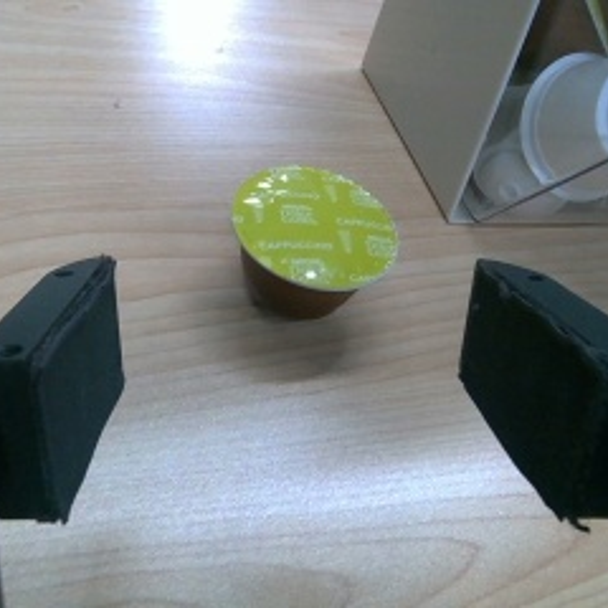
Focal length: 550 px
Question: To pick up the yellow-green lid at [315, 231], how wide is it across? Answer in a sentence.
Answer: From the image, the width of the yellow-green lid at [315, 231] is estimated at 5.1 cm.

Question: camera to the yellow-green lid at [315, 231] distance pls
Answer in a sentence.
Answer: Relative to the camera, the yellow-green lid at [315, 231] sits at a depth of 16.7 cm.

